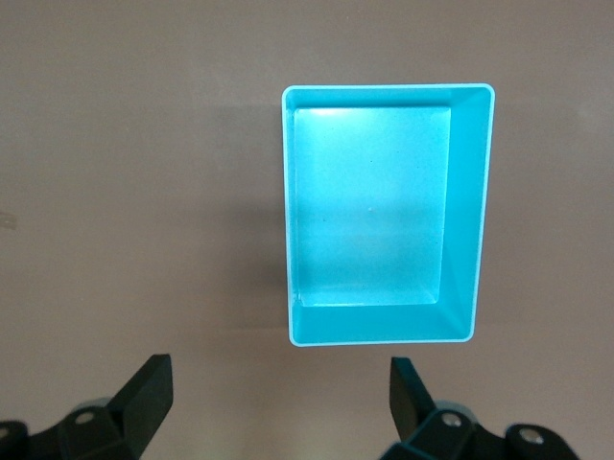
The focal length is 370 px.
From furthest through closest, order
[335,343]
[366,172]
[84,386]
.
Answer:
[84,386], [366,172], [335,343]

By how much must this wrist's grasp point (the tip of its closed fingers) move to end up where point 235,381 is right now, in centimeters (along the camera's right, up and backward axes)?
(-10.9, -18.4, -43.6)

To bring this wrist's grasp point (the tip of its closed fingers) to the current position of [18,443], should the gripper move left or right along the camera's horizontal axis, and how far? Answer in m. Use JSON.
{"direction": "left", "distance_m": 0.066}

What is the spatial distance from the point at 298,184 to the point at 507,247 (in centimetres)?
32.8

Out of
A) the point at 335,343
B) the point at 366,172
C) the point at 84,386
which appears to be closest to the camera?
the point at 335,343

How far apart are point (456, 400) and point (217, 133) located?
570 millimetres

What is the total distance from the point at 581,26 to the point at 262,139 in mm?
453

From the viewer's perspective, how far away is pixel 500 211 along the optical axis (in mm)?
546

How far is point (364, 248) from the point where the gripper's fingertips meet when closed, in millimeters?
405

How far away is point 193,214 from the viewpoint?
0.536 meters

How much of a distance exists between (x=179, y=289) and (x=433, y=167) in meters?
0.416

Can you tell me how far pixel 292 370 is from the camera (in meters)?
0.597

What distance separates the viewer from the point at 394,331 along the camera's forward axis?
1.688 feet

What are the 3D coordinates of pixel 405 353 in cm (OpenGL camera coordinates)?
(15.4, -19.6, -59.5)

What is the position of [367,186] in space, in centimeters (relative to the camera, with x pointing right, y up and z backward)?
(8.4, 6.5, -53.6)

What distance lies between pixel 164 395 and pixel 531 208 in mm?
565

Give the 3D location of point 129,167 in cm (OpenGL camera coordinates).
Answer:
(-25.2, 9.0, -51.9)

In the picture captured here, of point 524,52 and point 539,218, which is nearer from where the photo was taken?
point 524,52

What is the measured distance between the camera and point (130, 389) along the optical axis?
121mm

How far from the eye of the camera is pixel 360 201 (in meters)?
0.541

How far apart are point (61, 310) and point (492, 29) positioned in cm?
73.9

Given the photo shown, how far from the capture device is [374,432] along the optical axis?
0.627 meters

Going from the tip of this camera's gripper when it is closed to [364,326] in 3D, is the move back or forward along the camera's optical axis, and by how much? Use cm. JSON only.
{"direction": "forward", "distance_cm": 36.2}

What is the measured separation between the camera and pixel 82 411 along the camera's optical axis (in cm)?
10.8

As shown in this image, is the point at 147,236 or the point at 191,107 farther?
the point at 147,236

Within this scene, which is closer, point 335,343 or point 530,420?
point 335,343

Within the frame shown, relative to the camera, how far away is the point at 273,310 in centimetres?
57.3
